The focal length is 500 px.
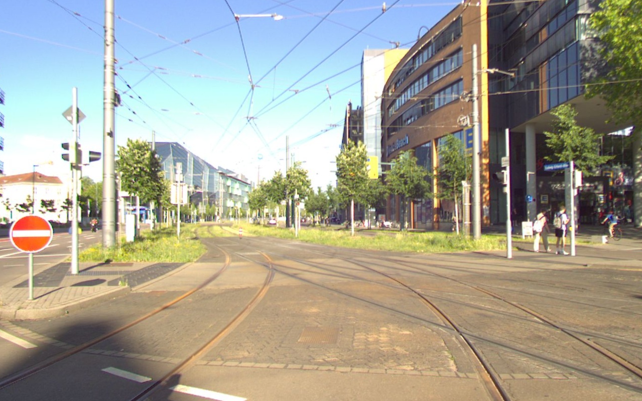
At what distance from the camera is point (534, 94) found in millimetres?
43271

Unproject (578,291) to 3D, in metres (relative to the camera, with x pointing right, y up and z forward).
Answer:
(4.52, -1.55, 8.85)

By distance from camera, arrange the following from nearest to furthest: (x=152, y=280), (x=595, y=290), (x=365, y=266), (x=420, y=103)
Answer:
(x=595, y=290) → (x=152, y=280) → (x=365, y=266) → (x=420, y=103)

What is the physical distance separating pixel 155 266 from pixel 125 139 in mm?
17109

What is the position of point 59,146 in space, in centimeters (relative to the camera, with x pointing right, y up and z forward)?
(-635, 127, 1191)

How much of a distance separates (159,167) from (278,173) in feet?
82.4

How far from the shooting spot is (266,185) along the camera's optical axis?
5429cm

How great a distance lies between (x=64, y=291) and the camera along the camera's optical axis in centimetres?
868

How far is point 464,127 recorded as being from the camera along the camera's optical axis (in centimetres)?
5053

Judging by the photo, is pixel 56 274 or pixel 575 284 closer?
pixel 575 284

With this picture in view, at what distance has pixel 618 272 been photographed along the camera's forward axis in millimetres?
11112

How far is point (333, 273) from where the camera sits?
12189 millimetres

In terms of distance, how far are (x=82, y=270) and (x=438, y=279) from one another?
29.7 ft

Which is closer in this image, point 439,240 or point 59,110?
point 59,110

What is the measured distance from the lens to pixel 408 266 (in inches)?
533

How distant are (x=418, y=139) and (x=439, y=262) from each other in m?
49.6

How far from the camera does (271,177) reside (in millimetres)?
53720

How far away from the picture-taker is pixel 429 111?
58711mm

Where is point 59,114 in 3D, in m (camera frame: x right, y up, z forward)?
(-6.53, 2.10, 12.23)

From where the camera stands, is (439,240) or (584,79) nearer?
(439,240)

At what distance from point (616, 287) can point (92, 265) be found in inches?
514

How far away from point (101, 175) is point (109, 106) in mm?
2716

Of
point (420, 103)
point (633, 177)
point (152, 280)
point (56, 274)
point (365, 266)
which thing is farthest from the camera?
point (420, 103)
